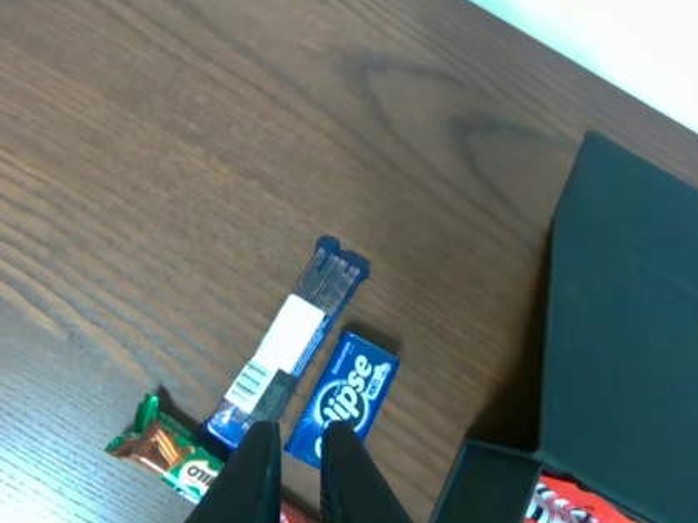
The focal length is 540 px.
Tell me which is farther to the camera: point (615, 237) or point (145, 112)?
point (615, 237)

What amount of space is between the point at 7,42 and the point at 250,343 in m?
0.252

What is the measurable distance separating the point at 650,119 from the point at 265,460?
44.8cm

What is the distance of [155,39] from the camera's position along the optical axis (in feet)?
1.155

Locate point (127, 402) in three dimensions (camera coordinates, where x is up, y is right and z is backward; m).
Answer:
(-0.083, -0.130, -0.306)

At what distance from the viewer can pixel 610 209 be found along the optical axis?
1.331ft

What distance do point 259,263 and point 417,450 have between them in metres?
0.152

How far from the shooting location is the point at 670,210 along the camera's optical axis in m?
0.417

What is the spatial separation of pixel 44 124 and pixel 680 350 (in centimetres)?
42.9

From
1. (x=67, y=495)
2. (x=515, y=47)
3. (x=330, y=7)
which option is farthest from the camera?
(x=515, y=47)

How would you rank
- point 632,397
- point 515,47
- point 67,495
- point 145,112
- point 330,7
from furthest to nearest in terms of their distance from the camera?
1. point 515,47
2. point 330,7
3. point 145,112
4. point 632,397
5. point 67,495

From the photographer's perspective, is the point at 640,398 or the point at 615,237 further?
the point at 615,237

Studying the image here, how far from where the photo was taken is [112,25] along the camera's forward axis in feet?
1.138

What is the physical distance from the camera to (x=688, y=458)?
1.017 feet

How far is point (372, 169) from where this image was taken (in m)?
0.370

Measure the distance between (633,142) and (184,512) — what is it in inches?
15.85

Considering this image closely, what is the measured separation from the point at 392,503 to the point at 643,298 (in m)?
0.366

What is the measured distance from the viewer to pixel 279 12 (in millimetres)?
377

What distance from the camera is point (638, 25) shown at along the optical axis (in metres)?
0.398

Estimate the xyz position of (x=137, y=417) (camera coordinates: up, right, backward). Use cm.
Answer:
(-8.7, -11.9, -29.3)

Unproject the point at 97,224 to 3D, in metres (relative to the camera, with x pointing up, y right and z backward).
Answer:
(0.023, -0.156, -0.321)

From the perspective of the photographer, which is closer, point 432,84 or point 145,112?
point 145,112

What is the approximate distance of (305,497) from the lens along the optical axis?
0.319 m
